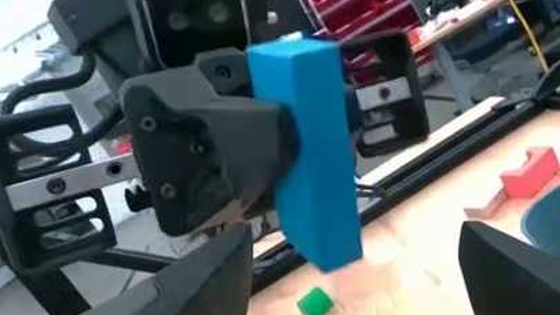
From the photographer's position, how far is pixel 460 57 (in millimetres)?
2902

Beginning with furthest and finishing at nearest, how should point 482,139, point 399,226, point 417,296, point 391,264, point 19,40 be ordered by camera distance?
1. point 19,40
2. point 482,139
3. point 399,226
4. point 391,264
5. point 417,296

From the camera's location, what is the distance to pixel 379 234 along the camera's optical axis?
0.57 m

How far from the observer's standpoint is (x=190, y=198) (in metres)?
0.16

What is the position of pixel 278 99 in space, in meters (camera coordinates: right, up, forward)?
(0.000, 0.015, 0.113)

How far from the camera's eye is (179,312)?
0.06 meters

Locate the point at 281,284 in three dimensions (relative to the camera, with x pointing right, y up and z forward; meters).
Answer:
(0.003, -0.173, 0.607)

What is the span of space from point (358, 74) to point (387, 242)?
0.38 meters

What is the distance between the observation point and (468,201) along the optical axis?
1.704 ft

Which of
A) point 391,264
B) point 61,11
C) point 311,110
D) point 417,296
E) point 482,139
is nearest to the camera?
point 311,110

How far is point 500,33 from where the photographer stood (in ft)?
9.80

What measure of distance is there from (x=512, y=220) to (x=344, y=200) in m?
0.40

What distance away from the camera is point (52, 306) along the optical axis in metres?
0.60

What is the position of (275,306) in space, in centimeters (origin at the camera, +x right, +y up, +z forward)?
(-0.4, -18.9, 56.3)

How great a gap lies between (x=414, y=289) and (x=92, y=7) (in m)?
0.37

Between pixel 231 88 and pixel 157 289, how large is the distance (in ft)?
0.43

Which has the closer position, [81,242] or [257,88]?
[257,88]

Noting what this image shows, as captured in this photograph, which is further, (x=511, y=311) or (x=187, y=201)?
(x=187, y=201)

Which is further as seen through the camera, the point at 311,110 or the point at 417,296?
the point at 417,296

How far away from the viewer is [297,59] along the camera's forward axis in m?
0.10

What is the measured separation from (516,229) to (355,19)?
379.9 cm

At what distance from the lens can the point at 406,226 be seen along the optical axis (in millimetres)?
551

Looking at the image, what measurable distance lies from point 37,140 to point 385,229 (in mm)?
473
